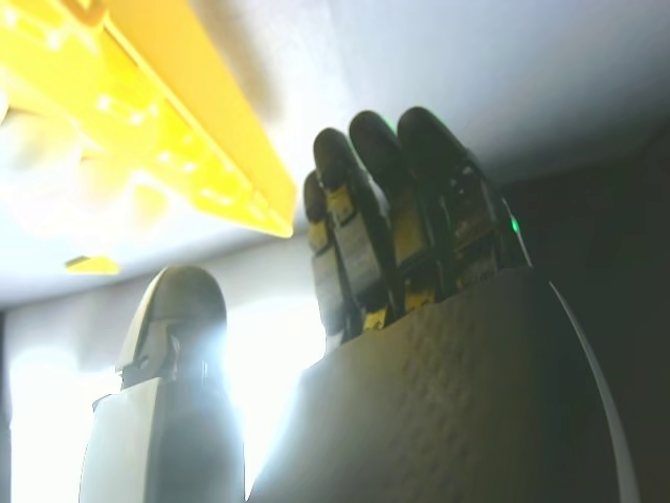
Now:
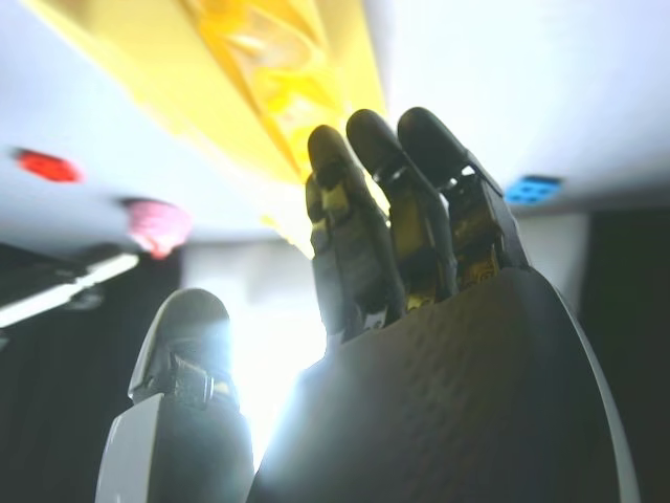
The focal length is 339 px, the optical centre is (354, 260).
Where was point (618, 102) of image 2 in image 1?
[363, 92]
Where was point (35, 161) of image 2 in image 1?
out of view
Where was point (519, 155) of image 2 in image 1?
[302, 159]
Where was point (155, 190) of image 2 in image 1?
out of view
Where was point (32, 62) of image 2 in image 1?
out of view
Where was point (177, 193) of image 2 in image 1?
out of view
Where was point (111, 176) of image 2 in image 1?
out of view
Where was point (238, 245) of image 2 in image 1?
[61, 299]
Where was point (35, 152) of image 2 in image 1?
out of view
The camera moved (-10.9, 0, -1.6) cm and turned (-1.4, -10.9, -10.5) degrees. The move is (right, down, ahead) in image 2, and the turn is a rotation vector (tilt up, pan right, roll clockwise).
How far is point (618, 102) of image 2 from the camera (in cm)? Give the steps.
Match in image 1: (363, 92)
Lens distortion: small
Corrected for the turn = (363, 92) rotated by (1.4, 10.9, 10.5) degrees = (462, 87)
Parallax in x = 462 − 618 = -156 px
Pixels from centre = 462 − 354 = 108 px
Depth = (focal length × move right − pixels from centre × move ahead) ÷ parallax = (339 × (-10.9) − 108 × (-1.6)) ÷ (-156) = (-3695.1 − (-172.8)) ÷ (-156) = -3522.3 ÷ (-156) = 22.6 cm
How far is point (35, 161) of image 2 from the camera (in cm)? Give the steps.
Match in image 1: out of view, so can't triangulate
Depth ≈ 27.2 cm
